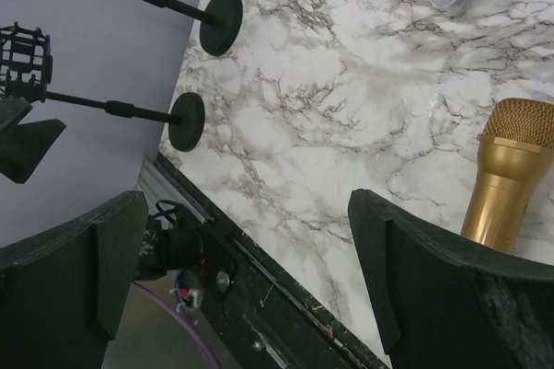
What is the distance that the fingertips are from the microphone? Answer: around 196 mm
